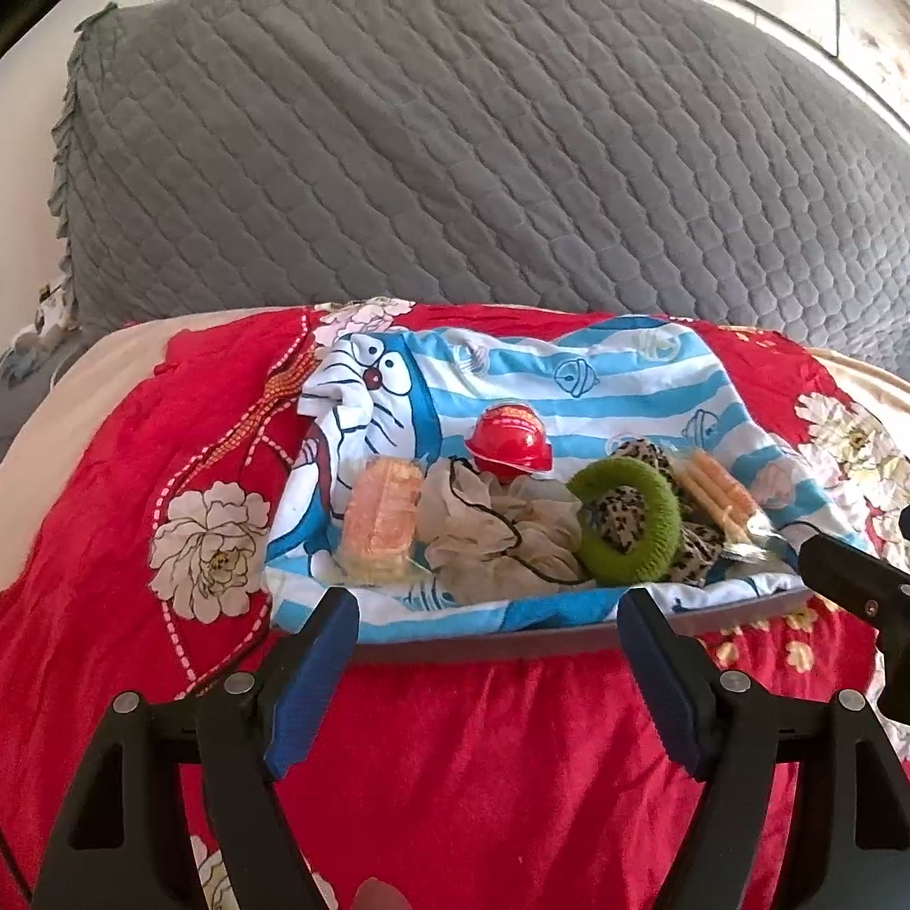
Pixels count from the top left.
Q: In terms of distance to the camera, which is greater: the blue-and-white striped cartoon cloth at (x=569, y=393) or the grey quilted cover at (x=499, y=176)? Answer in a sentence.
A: Of the blue-and-white striped cartoon cloth at (x=569, y=393) and the grey quilted cover at (x=499, y=176), the one farther from the camera is the grey quilted cover.
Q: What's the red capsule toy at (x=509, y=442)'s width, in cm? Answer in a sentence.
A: The span of the red capsule toy at (x=509, y=442) from edge to edge is 4.6 cm.
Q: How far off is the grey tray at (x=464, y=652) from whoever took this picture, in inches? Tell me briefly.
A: The depth of the grey tray at (x=464, y=652) is 7.2 in.
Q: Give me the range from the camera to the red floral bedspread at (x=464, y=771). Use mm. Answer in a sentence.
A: Relative to the camera, the red floral bedspread at (x=464, y=771) sits at a depth of 160 mm.
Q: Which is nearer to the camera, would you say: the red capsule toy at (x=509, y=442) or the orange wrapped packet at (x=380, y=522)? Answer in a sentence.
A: Comparing the red capsule toy at (x=509, y=442) and the orange wrapped packet at (x=380, y=522), the smaller distance from the camera belongs to the orange wrapped packet.
